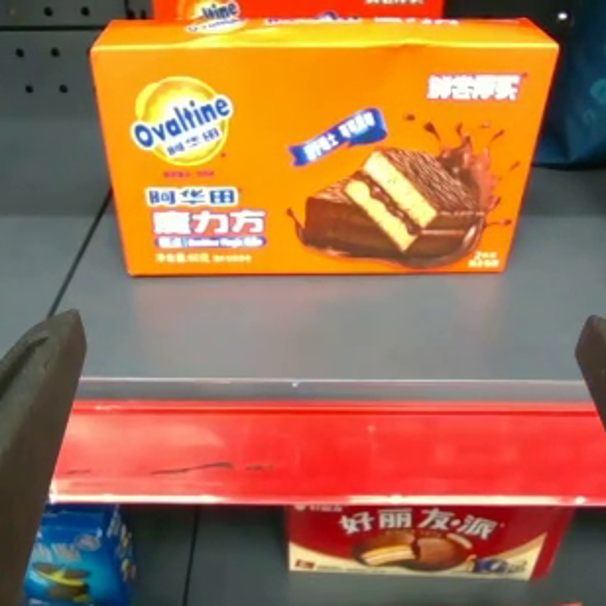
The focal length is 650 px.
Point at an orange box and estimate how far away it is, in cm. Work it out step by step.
Location: (323, 146)
Endpoints: (108, 148), (535, 143)
Size in the image = √((535 - 108)² + (148 - 143)²) = 427 px
Actual size ≈ 18.0 cm
Depth = focal length · actual size / size in the image = 650 · 18.0 / 427 = 27.4 cm
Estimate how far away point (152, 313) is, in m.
0.285
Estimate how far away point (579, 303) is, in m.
0.290
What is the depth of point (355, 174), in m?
0.283
